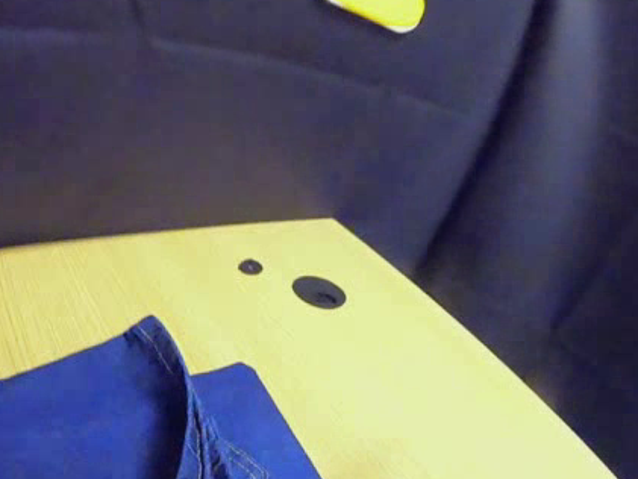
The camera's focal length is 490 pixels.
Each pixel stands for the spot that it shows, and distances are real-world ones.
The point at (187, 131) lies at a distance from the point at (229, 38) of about 4in.
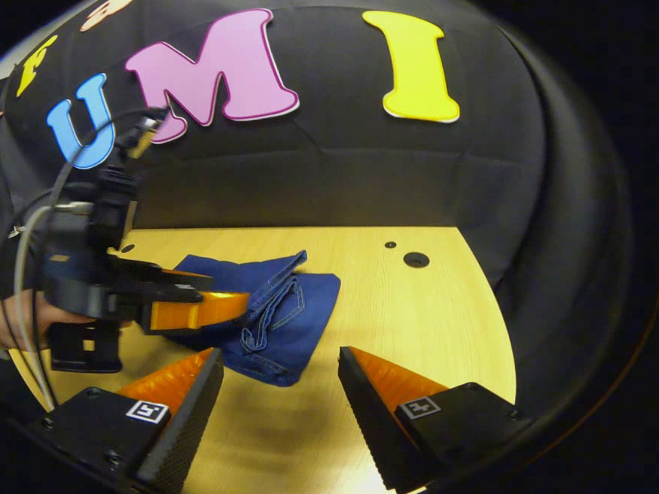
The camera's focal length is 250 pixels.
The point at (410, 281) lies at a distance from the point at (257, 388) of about 11in.
